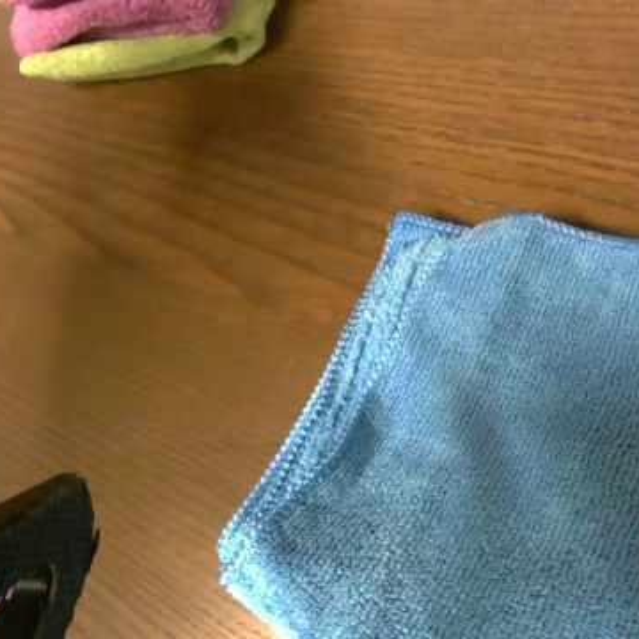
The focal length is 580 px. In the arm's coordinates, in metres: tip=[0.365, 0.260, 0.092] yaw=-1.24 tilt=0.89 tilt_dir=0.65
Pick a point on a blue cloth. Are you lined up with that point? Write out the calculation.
Blue cloth: pixel (577, 370)
Where the gripper would land if lowered vertically: (459, 542)
Offset right in the image ~ 0.036 m
Offset up in the image ~ 0.046 m
Image right, in the arm's axes = (cos(yaw), sin(yaw)) = (cos(-1.24), sin(-1.24)) = (0.325, -0.946)
Image up, in the arm's axes = (-sin(yaw), cos(yaw)) = (0.946, 0.325)
Move = offset right * image right + offset up * image up = 0.036 * (0.325, -0.946) + 0.046 * (0.946, 0.325) = (0.055, -0.019) m
Target = tip + move = (0.365, 0.260) + (0.055, -0.019) = (0.420, 0.241) m
Length of the move = sqrt(0.055**2 + (-0.019)**2) = 0.058 m
Lined up (within 0.02 m)? 0.058 >= 0.02, so no
